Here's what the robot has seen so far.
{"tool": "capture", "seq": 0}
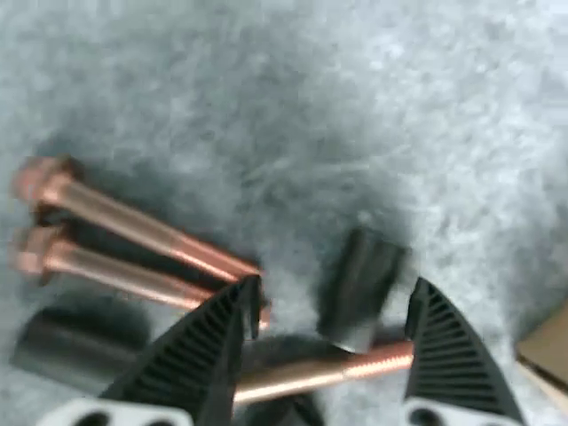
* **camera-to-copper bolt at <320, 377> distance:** 11.4 centimeters.
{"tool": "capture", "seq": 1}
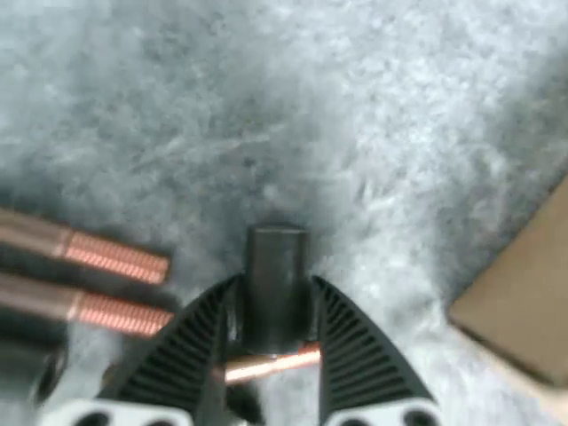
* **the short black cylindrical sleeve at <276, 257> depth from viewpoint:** 11.4 centimeters.
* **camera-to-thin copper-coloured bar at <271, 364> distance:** 13.0 centimeters.
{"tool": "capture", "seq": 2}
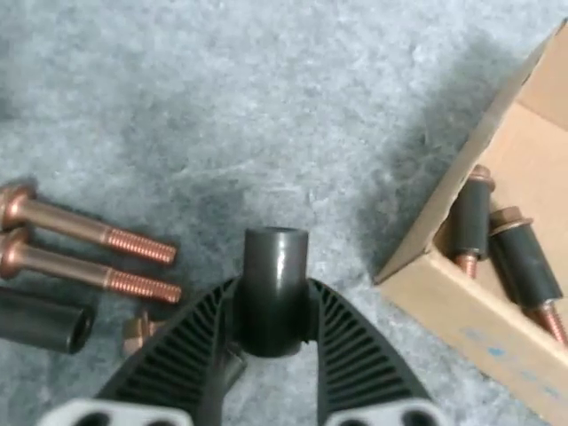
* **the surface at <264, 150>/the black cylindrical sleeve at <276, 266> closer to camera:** The black cylindrical sleeve at <276, 266>.
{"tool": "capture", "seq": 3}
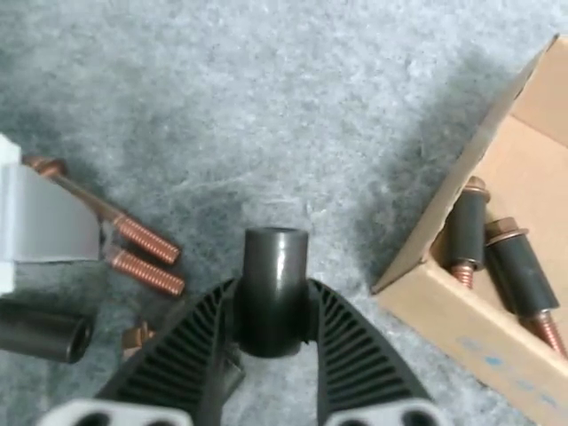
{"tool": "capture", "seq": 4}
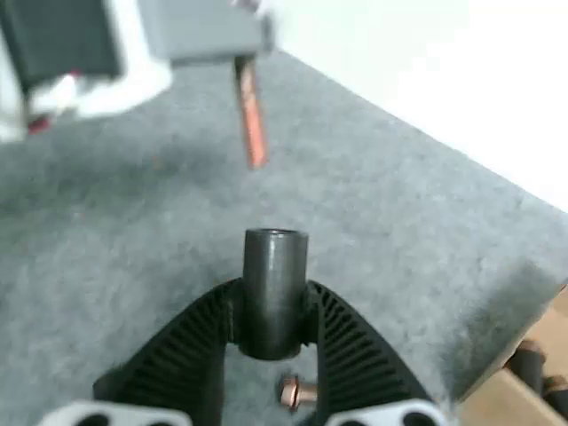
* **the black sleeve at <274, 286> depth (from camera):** 11.5 centimeters.
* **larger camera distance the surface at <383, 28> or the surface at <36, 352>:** The surface at <383, 28>.
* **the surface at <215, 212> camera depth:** 30.5 centimeters.
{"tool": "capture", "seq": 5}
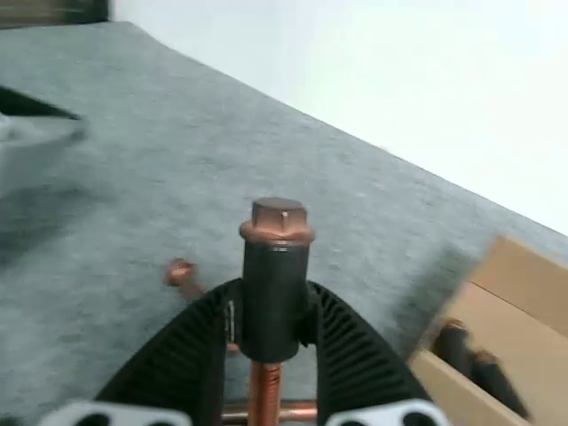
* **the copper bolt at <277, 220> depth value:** 11.4 centimeters.
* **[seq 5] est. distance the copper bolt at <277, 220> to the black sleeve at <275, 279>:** 1.7 centimeters.
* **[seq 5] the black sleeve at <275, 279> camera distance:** 11.3 centimeters.
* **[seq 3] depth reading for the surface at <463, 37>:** 24.8 centimeters.
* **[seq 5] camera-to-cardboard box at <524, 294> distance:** 29.1 centimeters.
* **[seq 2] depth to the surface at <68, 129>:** 17.9 centimeters.
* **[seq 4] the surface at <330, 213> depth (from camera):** 33.3 centimeters.
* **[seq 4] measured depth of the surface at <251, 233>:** 11.8 centimeters.
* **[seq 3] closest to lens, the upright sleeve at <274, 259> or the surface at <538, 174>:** The upright sleeve at <274, 259>.
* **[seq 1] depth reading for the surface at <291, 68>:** 13.0 centimeters.
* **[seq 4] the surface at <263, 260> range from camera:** 11.5 centimeters.
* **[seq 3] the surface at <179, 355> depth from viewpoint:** 9.0 centimeters.
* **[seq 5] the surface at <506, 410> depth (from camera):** 17.4 centimeters.
